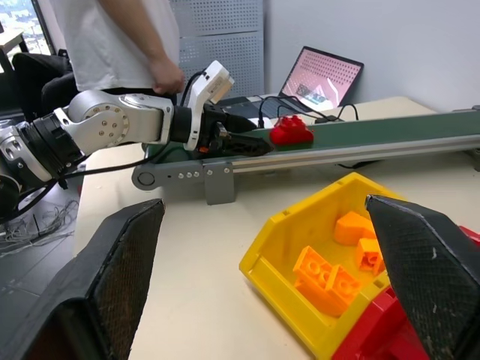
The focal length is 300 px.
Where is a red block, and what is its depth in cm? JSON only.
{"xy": [290, 131], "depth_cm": 43.4}
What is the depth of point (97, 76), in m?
0.855
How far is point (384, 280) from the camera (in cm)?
22.1
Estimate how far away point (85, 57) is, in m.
0.835
